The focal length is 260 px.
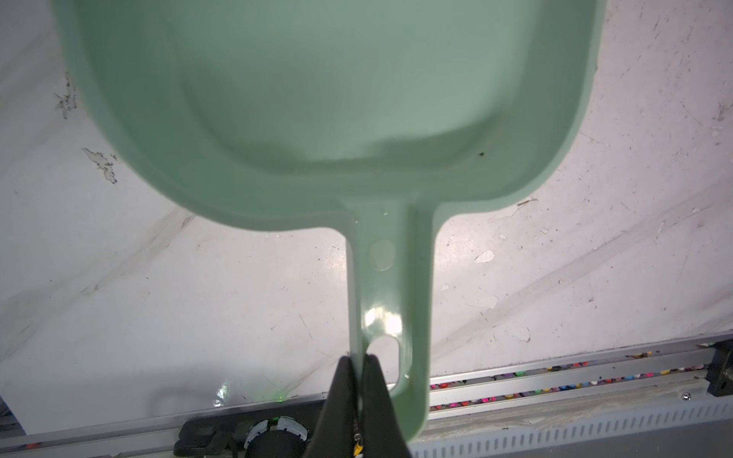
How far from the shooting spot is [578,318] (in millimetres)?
268

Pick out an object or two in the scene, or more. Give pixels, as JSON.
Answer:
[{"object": "smooth mint plastic dustpan", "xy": [337, 99]}]

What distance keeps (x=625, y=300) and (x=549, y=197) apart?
14.8 cm

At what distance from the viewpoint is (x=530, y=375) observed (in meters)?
0.294

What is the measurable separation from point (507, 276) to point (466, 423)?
0.180 m

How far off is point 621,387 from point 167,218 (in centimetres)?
51.6

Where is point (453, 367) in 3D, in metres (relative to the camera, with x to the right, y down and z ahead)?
(0.100, 0.142, 0.275)

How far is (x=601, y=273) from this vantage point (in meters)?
0.254

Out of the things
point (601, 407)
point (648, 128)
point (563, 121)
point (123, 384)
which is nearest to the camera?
point (563, 121)

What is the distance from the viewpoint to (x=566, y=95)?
90 mm

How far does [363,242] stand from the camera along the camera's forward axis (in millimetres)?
81

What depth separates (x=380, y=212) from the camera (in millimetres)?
82

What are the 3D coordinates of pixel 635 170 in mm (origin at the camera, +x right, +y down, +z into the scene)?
(243, -46, 226)

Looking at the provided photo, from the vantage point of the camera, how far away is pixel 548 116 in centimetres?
9.5

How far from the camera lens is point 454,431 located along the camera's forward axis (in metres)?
0.301

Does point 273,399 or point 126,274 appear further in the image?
point 273,399

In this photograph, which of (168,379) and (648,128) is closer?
(648,128)

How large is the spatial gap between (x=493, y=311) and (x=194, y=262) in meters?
0.284
